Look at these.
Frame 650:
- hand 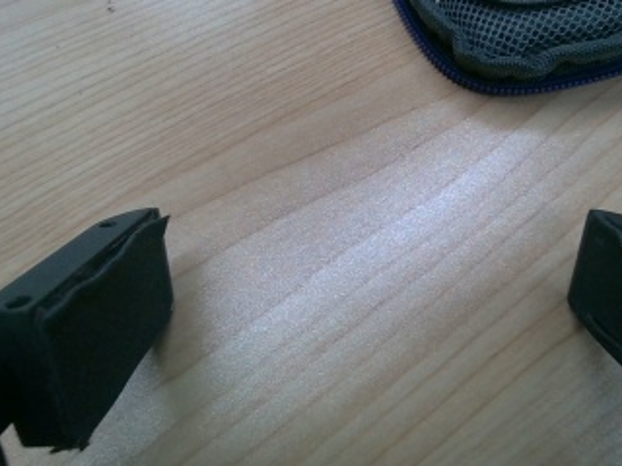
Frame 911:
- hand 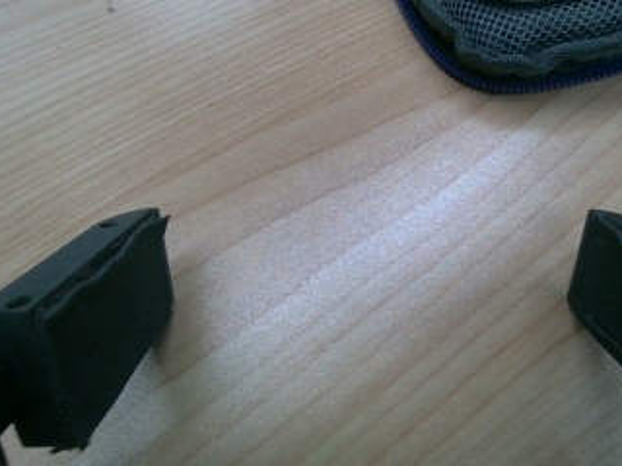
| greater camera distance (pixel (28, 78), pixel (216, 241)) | Pixel (28, 78). |
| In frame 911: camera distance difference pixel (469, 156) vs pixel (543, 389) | 24 mm. |
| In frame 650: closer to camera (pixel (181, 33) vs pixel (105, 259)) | Pixel (105, 259). |
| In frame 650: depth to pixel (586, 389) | 86 mm. |
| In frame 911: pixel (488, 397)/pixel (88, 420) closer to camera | Pixel (88, 420). |
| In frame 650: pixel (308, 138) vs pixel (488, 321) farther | Pixel (308, 138). |
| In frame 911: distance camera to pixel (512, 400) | 87 mm. |
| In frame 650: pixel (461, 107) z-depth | 117 mm. |
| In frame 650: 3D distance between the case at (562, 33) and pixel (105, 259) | 119 mm. |
